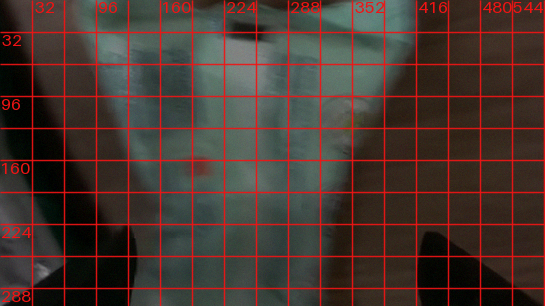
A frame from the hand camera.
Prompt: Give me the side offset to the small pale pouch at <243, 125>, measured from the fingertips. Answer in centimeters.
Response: Close to 0.8 cm left.

